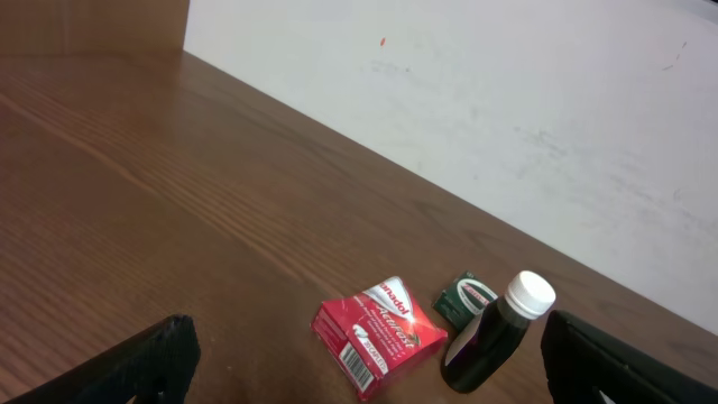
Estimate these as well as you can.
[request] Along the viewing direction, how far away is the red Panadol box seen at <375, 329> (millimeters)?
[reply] 271 mm
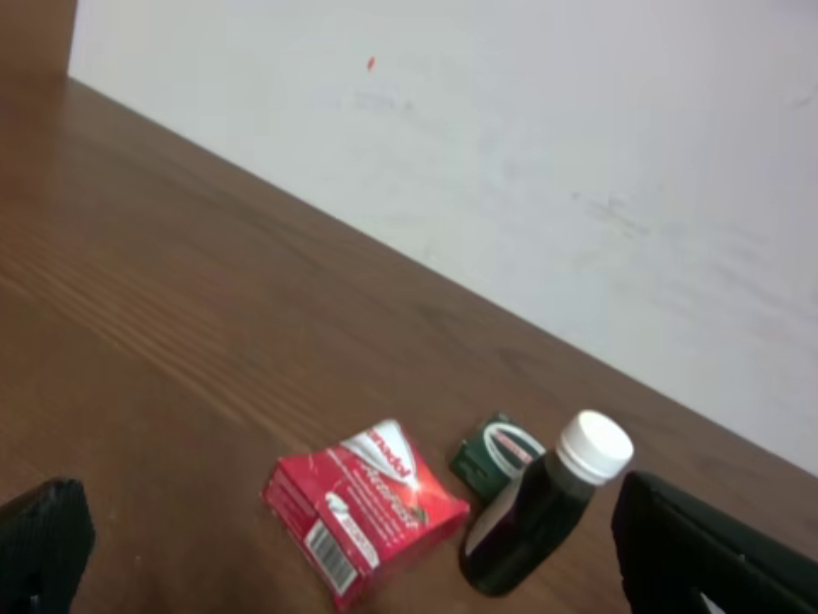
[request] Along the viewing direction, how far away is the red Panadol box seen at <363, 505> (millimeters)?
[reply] 270 mm
